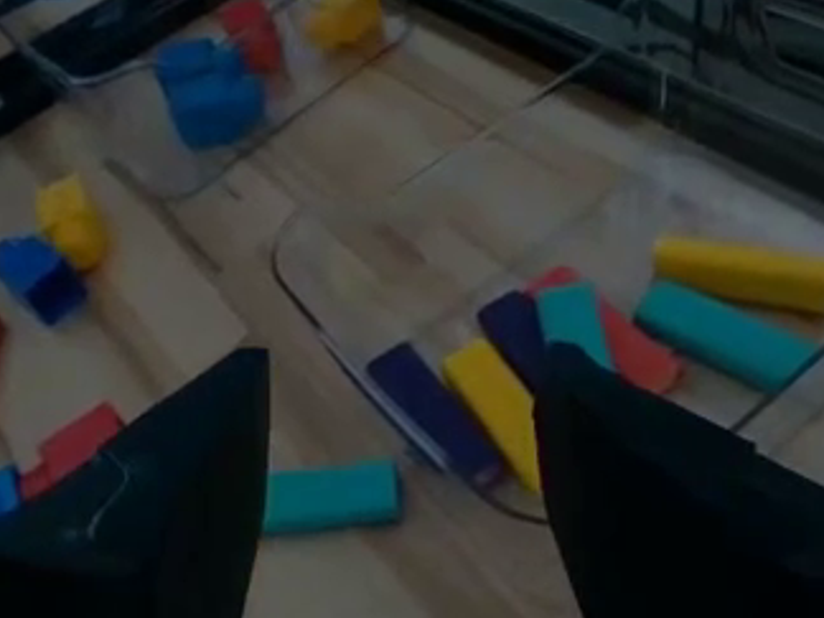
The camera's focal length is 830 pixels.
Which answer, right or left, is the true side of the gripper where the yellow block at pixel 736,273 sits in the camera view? Right.
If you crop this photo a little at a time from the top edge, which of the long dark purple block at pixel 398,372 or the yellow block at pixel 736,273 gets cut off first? The yellow block.
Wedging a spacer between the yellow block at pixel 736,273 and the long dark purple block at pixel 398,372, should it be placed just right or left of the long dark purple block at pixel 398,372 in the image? Right.
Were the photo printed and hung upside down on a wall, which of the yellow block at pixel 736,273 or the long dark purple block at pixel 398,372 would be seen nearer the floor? The yellow block.
